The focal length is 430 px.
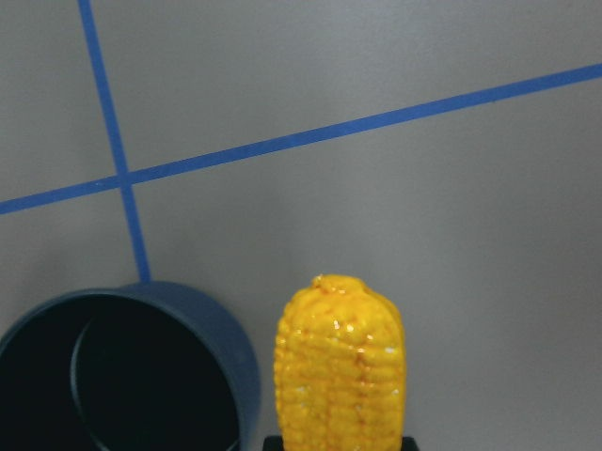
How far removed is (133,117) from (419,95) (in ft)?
0.750

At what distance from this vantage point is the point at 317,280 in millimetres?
178

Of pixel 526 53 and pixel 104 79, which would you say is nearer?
pixel 526 53

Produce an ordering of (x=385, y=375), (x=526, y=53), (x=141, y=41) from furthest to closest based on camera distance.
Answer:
(x=141, y=41) → (x=526, y=53) → (x=385, y=375)

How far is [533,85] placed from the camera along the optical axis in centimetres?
32.1

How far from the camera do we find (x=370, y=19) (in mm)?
334

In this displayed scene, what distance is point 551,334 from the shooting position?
12.71 inches

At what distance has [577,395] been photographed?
0.322m

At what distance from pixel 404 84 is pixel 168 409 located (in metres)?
0.316

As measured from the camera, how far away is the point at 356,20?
33.5 centimetres

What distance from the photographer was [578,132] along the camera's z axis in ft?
1.045

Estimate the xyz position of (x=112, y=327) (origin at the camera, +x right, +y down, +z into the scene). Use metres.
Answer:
(-0.150, 0.082, 0.345)

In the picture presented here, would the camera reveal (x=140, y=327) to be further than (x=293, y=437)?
Yes

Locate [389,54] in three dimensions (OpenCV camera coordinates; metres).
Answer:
(0.068, -0.130, 0.333)

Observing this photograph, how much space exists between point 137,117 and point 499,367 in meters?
0.344

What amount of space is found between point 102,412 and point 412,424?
24.5cm

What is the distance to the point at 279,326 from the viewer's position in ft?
0.542

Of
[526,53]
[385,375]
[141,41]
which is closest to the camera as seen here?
[385,375]

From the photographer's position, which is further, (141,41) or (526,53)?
(141,41)

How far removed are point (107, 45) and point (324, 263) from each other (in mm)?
250

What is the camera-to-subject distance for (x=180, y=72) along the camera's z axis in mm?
349

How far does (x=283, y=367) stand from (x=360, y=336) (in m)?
0.032

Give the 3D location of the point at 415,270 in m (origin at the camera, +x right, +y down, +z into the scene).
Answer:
(0.087, 0.035, 0.332)
